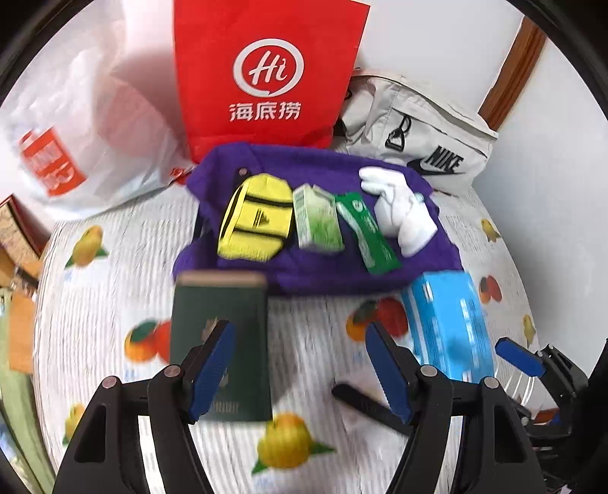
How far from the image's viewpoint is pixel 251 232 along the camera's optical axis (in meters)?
0.247

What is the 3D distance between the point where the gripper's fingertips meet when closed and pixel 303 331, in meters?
0.111

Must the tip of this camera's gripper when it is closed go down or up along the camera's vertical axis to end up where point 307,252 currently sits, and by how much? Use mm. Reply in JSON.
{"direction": "up", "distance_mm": 49}

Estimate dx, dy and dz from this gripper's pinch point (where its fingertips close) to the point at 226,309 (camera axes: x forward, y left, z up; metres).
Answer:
(0.039, 0.056, 0.000)

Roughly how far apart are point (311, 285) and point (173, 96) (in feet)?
1.055

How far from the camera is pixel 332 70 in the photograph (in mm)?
224

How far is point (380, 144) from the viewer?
1.063 feet

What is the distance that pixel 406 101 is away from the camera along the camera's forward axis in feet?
0.863

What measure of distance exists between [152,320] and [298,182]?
263mm

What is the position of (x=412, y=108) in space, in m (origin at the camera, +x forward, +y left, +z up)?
(0.268, -0.172, 0.239)

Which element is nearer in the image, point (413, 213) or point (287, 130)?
point (413, 213)

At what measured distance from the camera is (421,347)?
9.07 inches

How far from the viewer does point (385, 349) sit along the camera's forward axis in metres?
0.090

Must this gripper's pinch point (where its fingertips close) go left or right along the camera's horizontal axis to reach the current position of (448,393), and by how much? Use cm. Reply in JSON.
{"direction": "right", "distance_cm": 5.1}

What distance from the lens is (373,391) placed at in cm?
21.5

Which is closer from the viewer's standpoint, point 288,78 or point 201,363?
point 201,363

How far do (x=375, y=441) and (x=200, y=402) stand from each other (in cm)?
21.9

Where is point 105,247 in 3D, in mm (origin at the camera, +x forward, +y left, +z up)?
(230, 259, 22)

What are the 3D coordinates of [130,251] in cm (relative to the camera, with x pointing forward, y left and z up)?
(23.6, 21.3, 1.6)

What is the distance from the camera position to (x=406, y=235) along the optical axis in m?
0.256

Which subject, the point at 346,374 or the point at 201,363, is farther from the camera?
the point at 346,374

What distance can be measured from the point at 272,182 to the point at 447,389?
0.270 m

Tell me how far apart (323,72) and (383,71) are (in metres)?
0.098

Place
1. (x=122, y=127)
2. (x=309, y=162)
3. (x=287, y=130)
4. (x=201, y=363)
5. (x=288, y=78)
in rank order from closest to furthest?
(x=201, y=363), (x=122, y=127), (x=288, y=78), (x=287, y=130), (x=309, y=162)

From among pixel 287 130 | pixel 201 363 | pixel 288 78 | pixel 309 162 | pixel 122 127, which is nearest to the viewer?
pixel 201 363

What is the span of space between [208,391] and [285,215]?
0.720 feet

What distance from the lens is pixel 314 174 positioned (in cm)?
33.6
